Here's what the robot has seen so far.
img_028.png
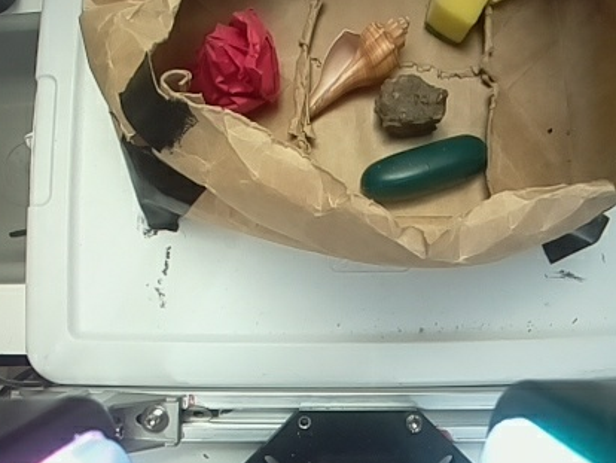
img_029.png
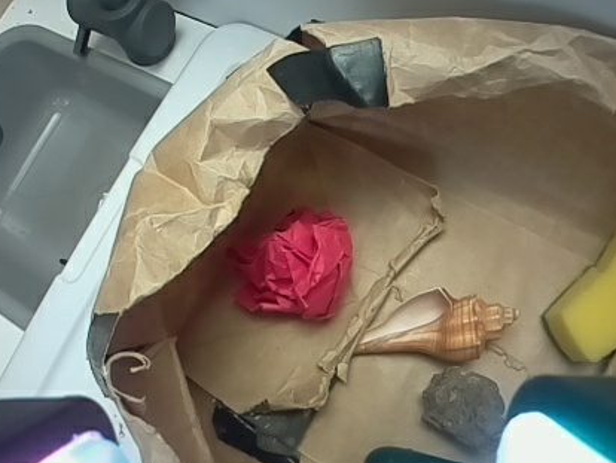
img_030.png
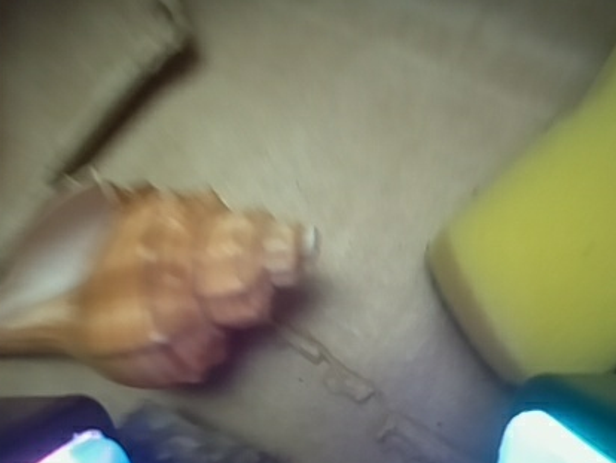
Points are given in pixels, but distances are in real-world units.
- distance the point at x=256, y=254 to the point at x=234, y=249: 0.3 cm.
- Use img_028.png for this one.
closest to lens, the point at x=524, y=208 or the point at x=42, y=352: The point at x=524, y=208.
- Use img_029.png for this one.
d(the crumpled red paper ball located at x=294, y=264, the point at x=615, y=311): 13.9 cm.
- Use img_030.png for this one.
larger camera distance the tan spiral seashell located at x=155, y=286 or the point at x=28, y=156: The point at x=28, y=156.
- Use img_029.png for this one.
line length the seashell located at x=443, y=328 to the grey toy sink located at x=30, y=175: 35.9 cm.
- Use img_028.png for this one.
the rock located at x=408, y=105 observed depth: 26.7 cm.
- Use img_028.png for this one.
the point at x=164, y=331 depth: 28.2 cm.
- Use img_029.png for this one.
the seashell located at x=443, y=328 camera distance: 21.3 cm.
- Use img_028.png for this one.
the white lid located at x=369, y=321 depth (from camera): 28.3 cm.
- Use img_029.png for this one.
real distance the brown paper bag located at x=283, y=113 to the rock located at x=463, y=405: 14.2 cm.
